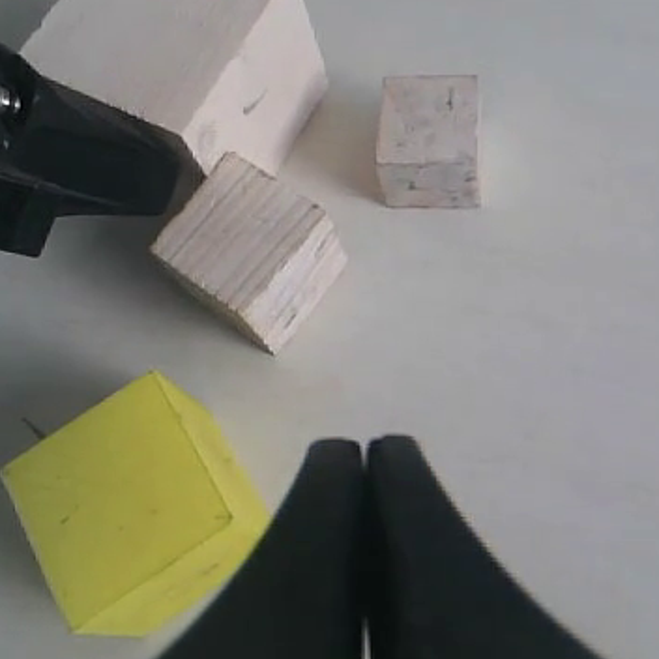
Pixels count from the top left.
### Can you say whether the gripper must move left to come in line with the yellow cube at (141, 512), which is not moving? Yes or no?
Yes.

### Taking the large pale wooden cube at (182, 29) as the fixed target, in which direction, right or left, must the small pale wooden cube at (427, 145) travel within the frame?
Left.

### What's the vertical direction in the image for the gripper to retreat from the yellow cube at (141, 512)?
Up.

